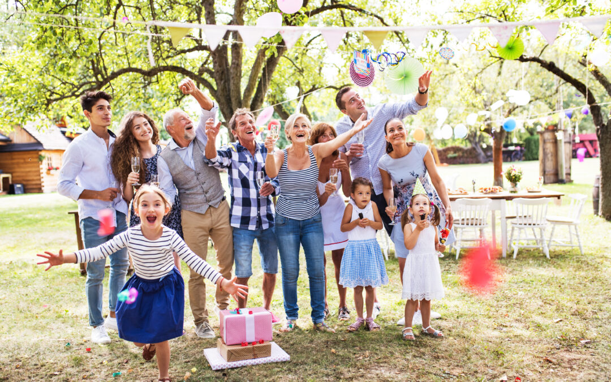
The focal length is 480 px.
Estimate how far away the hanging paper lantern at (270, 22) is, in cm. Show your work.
Edges: (268, 12), (268, 38)
Real size ≈ 25.4 cm
Size in the image = 38 − 12 = 26 px
Distance = focal length × real size / size in the image = 480 × 25.4 / 26 = 468.9 cm
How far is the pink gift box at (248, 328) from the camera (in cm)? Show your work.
Edges: (219, 328), (272, 323)
Real size ≈ 37.5 cm
Size in the image = √((272 − 219)² + (328 − 323)²) = 53 px
Distance = focal length × real size / size in the image = 480 × 37.5 / 53 = 339.6 cm
